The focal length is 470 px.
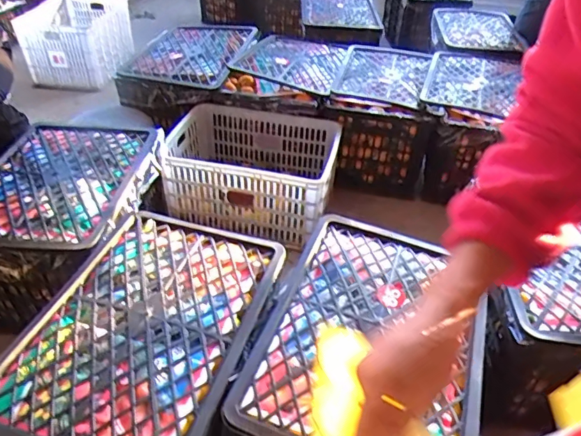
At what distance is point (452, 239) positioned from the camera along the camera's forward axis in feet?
1.234

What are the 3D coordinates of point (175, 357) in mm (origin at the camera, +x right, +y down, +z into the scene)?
(-189, 230, 777)

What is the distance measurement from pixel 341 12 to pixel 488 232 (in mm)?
2284

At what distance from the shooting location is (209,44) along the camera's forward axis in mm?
1903

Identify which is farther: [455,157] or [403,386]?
[455,157]

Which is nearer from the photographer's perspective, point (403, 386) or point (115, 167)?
point (403, 386)

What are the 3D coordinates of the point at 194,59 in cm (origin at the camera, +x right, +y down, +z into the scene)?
(-37.3, -61.8, 183.9)

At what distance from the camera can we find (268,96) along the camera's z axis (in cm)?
161.1

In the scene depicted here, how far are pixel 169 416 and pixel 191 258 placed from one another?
0.338 metres

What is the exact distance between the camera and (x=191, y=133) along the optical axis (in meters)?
1.644

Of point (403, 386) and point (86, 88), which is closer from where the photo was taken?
point (403, 386)

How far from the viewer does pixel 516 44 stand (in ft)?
7.095

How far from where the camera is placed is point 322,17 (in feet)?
7.525

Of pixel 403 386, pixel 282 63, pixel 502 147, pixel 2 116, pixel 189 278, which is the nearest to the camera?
pixel 403 386

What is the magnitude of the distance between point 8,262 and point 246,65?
1.013 m

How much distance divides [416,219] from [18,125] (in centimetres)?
137.6

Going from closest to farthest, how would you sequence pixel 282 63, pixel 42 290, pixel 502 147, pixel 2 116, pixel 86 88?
pixel 502 147, pixel 42 290, pixel 2 116, pixel 282 63, pixel 86 88

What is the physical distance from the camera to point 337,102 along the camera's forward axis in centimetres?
157.6

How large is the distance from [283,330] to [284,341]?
25 mm

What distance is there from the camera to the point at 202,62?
1.812 meters

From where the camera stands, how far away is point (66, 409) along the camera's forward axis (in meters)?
0.709

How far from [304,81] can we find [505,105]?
0.678 metres

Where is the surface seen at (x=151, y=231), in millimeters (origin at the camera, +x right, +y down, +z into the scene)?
(-306, 30, 1037)
